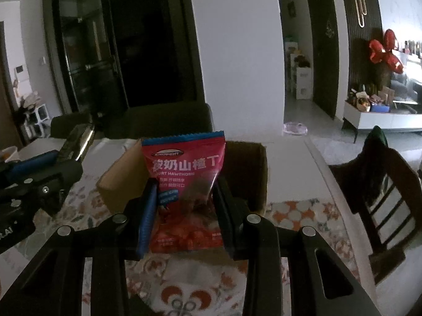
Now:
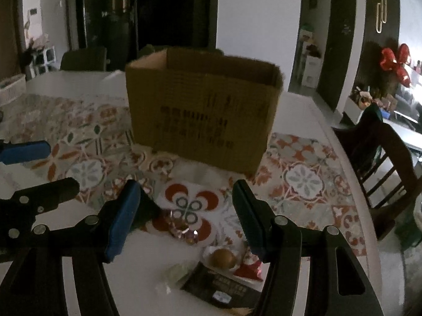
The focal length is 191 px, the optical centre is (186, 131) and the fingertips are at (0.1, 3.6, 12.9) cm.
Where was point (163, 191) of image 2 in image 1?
[159, 294]
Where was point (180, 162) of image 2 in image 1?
[172, 261]
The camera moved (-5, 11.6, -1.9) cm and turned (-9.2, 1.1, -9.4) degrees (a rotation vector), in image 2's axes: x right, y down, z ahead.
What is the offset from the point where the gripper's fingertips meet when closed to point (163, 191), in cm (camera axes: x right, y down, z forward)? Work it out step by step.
In image 1: (159, 294)
Lens distortion: too large to triangulate
Depth ≈ 26.4 cm
Right of the camera ≈ -3.2 cm
Down from the camera ≈ 8.7 cm
From the fingertips = (right, down, depth) - fingertips = (-3.2, 8.7, 26.4) - (0.1, 3.6, 12.9) = (-3.3, 5.1, 13.5) cm
Would the fingertips close on that exact spot? no
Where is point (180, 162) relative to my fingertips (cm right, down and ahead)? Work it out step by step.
In image 1: (172, 261)
Lens distortion: too large to triangulate
Depth ≈ 31.6 cm
Right of the camera = (x - centre x) × depth / focal length = (180 - 186) × 31.6 / 191 = -1.0 cm
Down from the camera = (y - centre y) × depth / focal length = (162 - 131) × 31.6 / 191 = 5.1 cm
From the fingertips = (right, down, depth) - fingertips = (-1.0, 5.1, 31.6) - (0.1, 3.6, 12.9) = (-1.1, 1.5, 18.7) cm
Would the fingertips close on that exact spot? no
